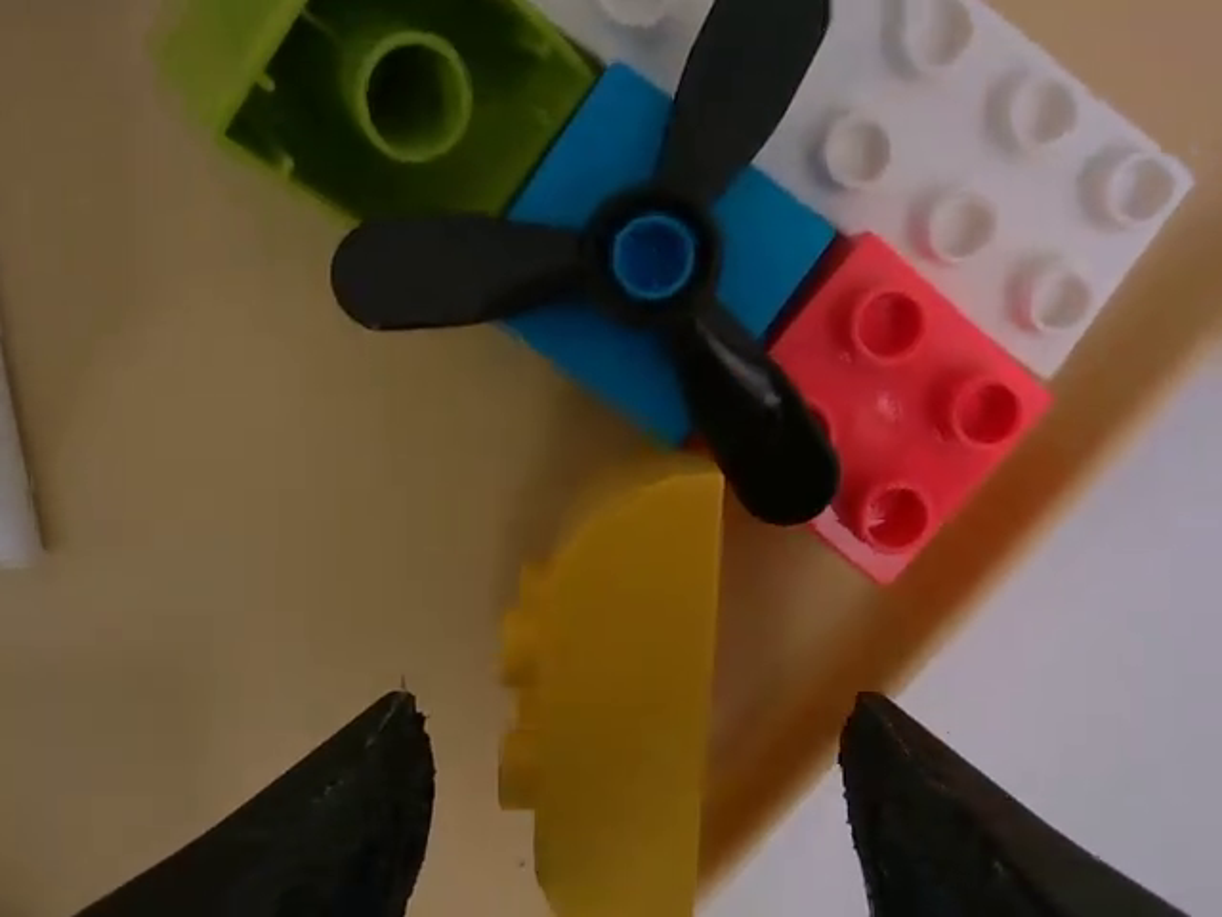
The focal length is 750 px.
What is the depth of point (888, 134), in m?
0.093
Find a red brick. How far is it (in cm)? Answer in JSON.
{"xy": [907, 402], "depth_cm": 9.1}
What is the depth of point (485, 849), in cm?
12.4
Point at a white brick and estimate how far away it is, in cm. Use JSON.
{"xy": [955, 144], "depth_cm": 9.4}
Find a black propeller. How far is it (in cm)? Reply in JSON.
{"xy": [653, 258], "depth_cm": 8.1}
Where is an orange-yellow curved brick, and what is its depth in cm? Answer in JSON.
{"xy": [631, 707], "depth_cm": 8.5}
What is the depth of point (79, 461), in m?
0.109
